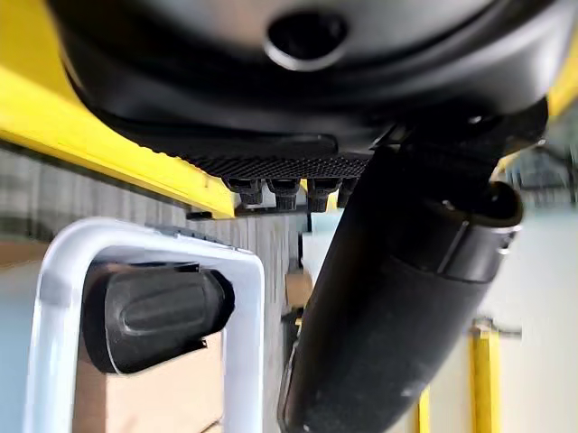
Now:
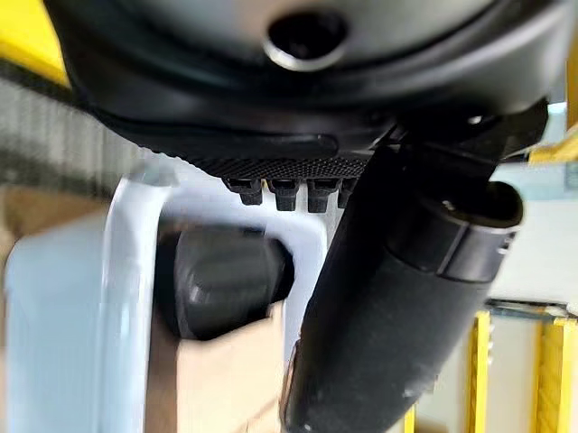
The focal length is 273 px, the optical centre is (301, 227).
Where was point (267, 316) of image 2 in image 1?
[205, 345]
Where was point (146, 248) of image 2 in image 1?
[77, 289]
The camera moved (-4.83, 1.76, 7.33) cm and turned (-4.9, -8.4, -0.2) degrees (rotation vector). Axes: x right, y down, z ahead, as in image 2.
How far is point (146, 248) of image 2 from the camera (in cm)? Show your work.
Same point in image 1: (77, 289)
Lens distortion: small
With the camera's turn undone = (77, 289) rotated by (4.9, 8.4, 0.2) degrees = (140, 259)
Shift in y = 259 - 248 = 11 px
Pixels from centre = 259 - 227 = 32 px
Depth = (focal length * move down - pixels from centre * move ahead) / shift = (273 * 1.76 - 32 * 7.33) / 11 = (480.48 - 234.56) / 11 = 245.92 / 11 = 22.4 cm
